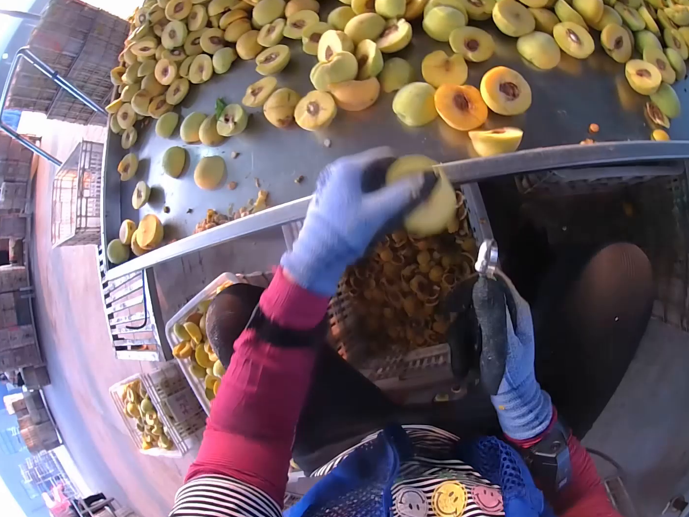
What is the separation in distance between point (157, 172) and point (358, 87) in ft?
1.541

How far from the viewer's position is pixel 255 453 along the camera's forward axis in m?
0.222

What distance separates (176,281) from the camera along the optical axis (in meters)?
1.086

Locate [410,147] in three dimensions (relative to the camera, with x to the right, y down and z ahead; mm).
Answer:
(81, -137, 347)

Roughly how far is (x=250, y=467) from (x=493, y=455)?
229mm

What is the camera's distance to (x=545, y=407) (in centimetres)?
21.0

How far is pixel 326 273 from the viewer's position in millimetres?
233

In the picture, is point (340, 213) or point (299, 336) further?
point (299, 336)

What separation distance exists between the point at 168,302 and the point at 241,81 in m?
0.992

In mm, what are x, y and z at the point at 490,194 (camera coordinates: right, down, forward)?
(313, -141, 586)

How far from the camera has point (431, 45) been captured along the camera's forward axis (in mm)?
360

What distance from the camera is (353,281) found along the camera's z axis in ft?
2.304

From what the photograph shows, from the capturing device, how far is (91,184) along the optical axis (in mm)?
772

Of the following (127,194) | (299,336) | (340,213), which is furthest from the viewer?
(127,194)

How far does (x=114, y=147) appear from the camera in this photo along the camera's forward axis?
56.7 centimetres

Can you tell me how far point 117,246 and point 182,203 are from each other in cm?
22.5

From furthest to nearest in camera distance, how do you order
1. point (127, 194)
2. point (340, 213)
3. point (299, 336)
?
point (127, 194) → point (299, 336) → point (340, 213)

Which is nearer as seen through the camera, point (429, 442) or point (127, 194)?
point (429, 442)

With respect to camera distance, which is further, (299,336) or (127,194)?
(127,194)

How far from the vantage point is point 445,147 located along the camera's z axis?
33.4 centimetres

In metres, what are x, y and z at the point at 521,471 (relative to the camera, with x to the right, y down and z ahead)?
(0.149, 0.181, 0.174)

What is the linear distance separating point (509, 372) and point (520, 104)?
0.950 feet

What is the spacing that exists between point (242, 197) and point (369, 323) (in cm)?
43.8
